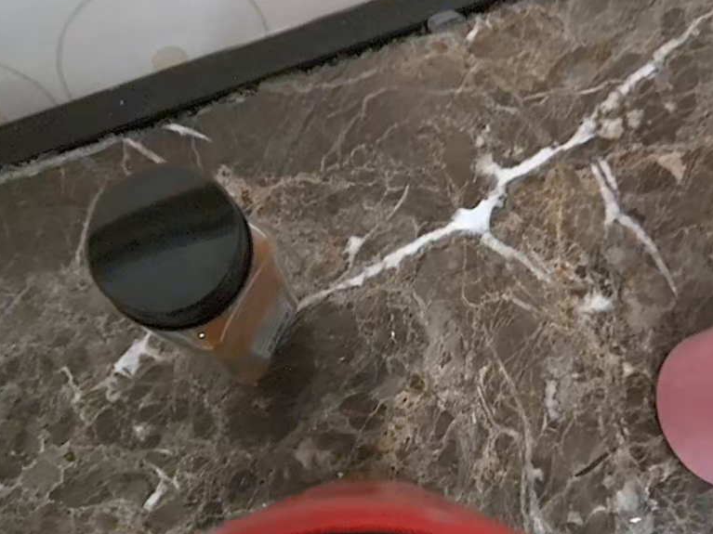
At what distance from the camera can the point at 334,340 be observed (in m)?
0.277

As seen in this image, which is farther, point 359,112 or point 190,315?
point 359,112

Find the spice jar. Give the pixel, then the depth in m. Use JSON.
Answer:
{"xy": [174, 259], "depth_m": 0.176}

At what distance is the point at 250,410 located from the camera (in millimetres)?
270

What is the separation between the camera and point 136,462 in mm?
266

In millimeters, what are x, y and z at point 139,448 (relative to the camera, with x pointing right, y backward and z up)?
(-87, -267, -70)

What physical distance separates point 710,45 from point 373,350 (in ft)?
0.764

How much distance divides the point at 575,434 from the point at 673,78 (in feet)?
0.588

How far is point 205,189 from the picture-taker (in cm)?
18.1

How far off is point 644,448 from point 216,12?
11.08 inches

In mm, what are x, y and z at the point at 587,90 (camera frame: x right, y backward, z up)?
(118, -307, 84)

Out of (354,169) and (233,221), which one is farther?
(354,169)

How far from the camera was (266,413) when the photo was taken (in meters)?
0.269

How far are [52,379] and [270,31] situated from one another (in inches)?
7.65

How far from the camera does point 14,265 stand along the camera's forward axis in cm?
28.9

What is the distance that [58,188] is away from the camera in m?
0.298

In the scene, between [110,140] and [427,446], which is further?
[110,140]

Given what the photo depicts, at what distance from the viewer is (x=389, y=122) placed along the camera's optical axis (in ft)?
0.999
